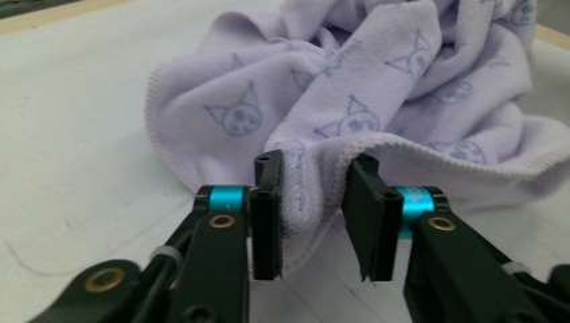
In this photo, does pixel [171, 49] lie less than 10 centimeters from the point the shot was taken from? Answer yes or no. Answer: no
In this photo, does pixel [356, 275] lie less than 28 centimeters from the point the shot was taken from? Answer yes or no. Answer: yes
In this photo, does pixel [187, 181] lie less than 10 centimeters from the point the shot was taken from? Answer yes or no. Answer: no
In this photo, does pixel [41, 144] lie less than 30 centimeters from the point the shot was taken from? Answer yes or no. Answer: yes
